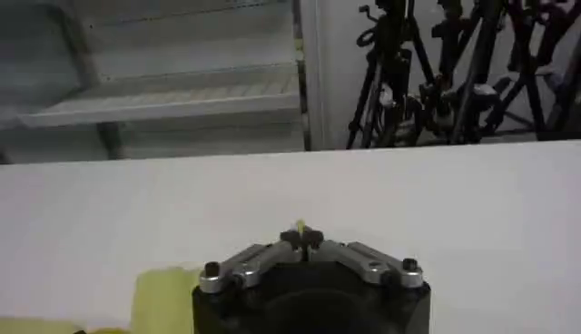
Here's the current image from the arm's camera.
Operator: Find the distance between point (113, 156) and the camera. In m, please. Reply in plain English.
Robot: Relative to the camera, point (113, 156) sits at a depth of 1.36 m.
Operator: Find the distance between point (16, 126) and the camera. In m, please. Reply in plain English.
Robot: Relative to the camera, point (16, 126) sits at a depth of 0.94 m.
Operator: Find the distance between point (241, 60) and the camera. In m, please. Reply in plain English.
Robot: Relative to the camera, point (241, 60) sits at a depth of 1.13 m.
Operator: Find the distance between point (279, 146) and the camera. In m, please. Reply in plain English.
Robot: Relative to the camera, point (279, 146) sits at a depth of 1.26 m.
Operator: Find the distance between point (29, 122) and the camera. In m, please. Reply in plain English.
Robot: Relative to the camera, point (29, 122) sits at a depth of 0.95 m.
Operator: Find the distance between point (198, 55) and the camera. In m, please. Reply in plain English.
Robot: Relative to the camera, point (198, 55) sits at a depth of 1.14 m.
